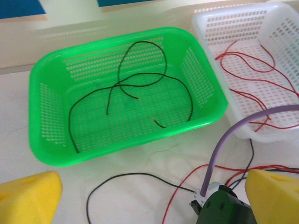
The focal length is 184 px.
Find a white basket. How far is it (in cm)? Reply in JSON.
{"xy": [219, 28], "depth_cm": 48.9}
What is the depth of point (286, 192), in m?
0.067
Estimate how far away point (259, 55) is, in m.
0.516
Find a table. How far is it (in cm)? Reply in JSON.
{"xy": [149, 159], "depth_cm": 39.3}
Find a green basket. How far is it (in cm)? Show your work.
Pixel: (42, 116)
Opposite edges: (28, 118), (210, 64)
Apparent span = √((210 - 28)² + (118 - 64)²) = 190 px
Actual span ≈ 36.7 cm
Distance = focal length · actual span / apparent span = 184 · 36.7 / 190 = 35.5 cm
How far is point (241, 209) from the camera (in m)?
0.136
